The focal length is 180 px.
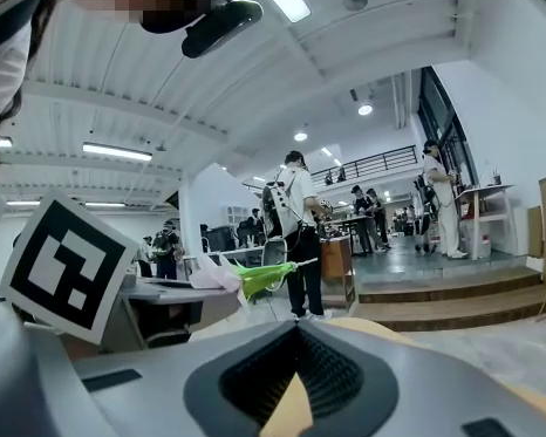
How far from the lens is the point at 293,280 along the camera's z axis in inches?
61.26

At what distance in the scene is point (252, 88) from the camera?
2198 mm

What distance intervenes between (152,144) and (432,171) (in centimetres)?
450.4

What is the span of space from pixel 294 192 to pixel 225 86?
1.863 meters

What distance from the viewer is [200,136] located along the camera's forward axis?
287.6 cm

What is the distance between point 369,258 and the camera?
2732 mm

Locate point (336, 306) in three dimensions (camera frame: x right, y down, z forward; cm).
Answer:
(65.3, 91.7, 163.2)

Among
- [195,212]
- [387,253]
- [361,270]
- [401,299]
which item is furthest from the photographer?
[195,212]

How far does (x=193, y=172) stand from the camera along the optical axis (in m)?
4.005

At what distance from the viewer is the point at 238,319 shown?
1.851 meters

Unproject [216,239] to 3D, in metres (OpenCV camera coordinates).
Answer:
(-1.254, 0.452, 3.840)

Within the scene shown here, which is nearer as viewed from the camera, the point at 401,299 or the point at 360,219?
the point at 401,299

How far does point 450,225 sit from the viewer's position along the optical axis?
1575 mm

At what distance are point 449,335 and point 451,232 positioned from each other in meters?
1.496

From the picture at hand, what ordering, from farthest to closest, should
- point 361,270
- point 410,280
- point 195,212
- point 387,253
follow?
point 195,212 > point 387,253 > point 361,270 > point 410,280

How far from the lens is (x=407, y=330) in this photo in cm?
91.7

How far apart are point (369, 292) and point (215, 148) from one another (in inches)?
136.45

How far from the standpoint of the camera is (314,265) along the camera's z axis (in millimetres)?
1450

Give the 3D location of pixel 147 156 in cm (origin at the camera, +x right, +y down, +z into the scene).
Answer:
(-219.6, -109.4, 275.3)

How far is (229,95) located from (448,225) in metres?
3.415

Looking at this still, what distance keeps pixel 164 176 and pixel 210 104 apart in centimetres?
232.9

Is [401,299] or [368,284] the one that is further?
[368,284]

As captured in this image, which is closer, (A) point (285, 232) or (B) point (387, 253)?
(A) point (285, 232)
